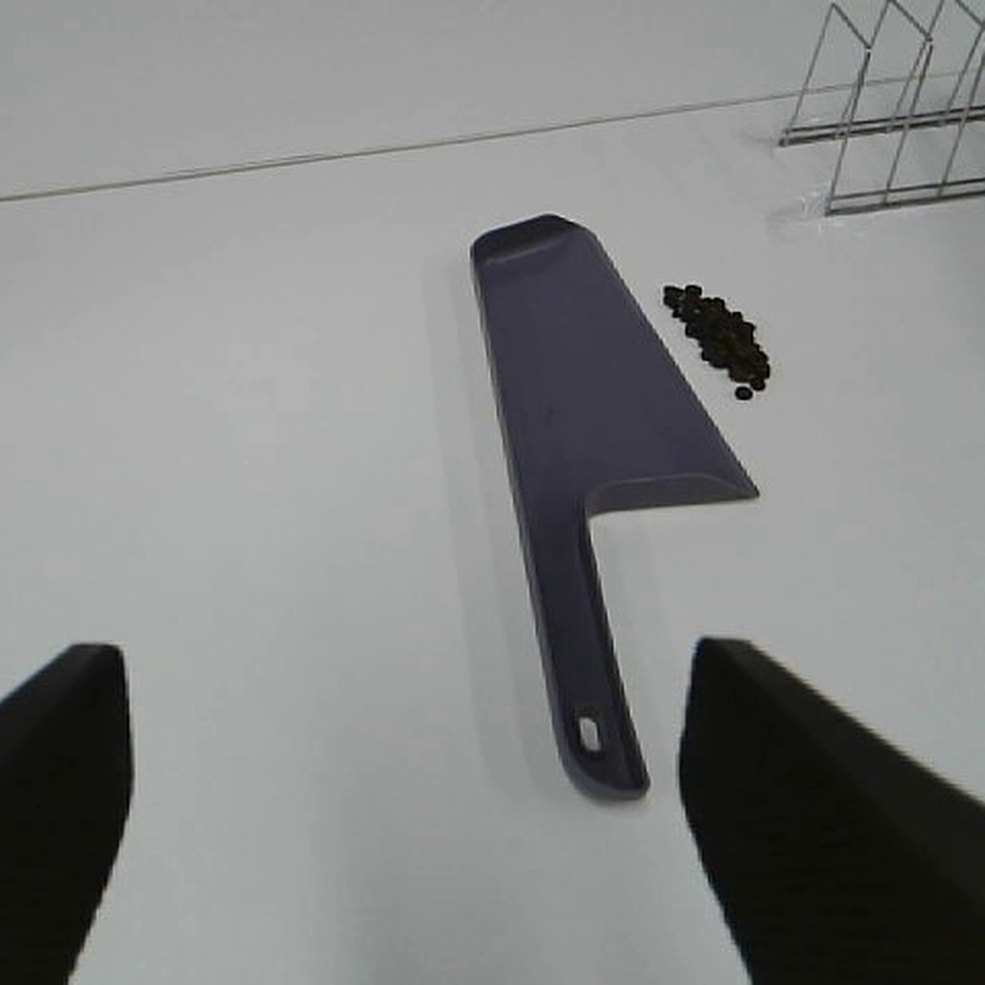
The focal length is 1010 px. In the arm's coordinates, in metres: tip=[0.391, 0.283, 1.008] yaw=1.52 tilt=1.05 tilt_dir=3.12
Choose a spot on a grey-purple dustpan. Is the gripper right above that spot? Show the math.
Grey-purple dustpan: at (583, 392)
Where the gripper would land: below the picture
Offset right in the picture: about 0.091 m
Offset up in the picture: about 0.310 m
Picture right, in the arm's axes = (cos(yaw), sin(yaw)) = (cos(1.52), sin(1.52)) = (0.051, 0.999)
Picture up, in the arm's axes = (-sin(yaw), cos(yaw)) = (-0.999, 0.051)
Move = offset right * picture right + offset up * picture up = 0.091 * (0.051, 0.999) + 0.310 * (-0.999, 0.051) = (-0.305, 0.107) m
Goal = tip + move = (0.391, 0.283) + (-0.305, 0.107) = (0.086, 0.390) m
Distance to move = sqrt((-0.305)^2 + 0.107^2) = 0.323 m
Lined up (within 0.02 m)? 0.323 >= 0.02, so no
